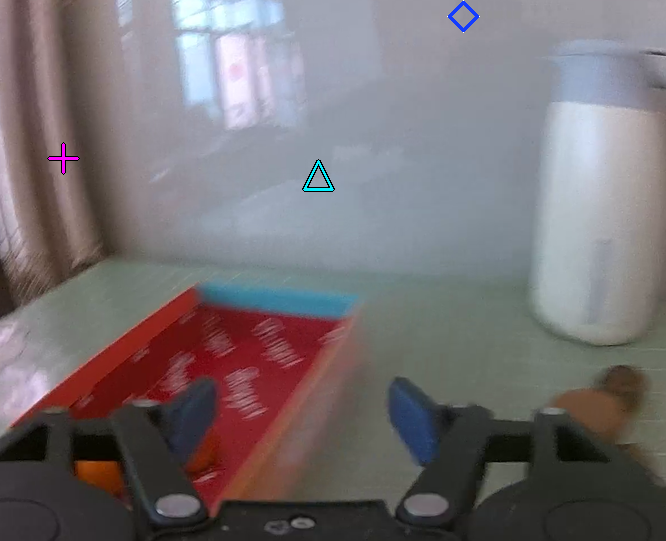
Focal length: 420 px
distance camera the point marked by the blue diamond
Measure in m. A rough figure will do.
about 0.38 meters

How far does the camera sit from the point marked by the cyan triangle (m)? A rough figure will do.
about 0.52 meters

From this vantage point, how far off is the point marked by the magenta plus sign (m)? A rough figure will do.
about 0.62 meters

